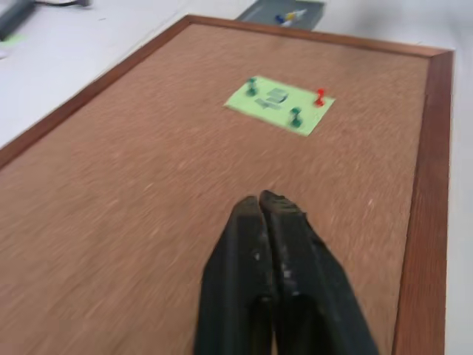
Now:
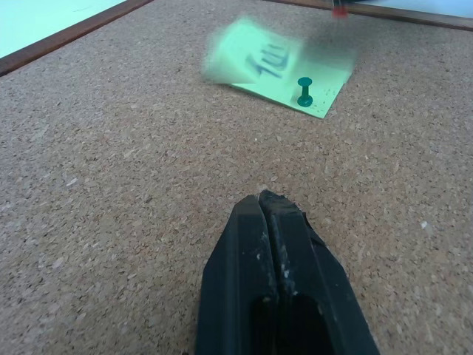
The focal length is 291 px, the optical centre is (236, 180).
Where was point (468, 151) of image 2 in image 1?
[404, 153]
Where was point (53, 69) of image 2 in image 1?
[112, 103]
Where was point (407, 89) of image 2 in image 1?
[368, 109]
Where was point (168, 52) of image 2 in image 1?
[194, 86]
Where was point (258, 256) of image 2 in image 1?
on the gripper
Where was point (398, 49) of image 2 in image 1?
[366, 75]
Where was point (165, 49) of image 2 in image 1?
[192, 83]
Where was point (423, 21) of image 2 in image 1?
[387, 50]
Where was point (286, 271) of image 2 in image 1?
on the gripper
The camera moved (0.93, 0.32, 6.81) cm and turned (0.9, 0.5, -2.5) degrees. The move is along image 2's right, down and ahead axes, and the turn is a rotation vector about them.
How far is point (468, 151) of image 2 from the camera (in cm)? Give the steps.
In image 1: (404, 153)
Lens distortion: too large to triangulate
Estimated depth ≈ 12.5 cm
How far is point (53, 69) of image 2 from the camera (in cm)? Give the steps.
In image 1: (112, 103)
Lens distortion: small
Corrected for the turn = (112, 103) rotated by (-0.9, -0.5, 2.5) degrees = (113, 102)
Shift in x = 113 - 53 = 60 px
Pixels from centre = 113 - 236 = -123 px
Depth = (focal length · move right - pixels from centre · move ahead) / shift = (291 · 0.93 - (-123) · 6.81) / 60 = (270.63 - (-837.63)) / 60 = 1108.26 / 60 = 18.5 cm
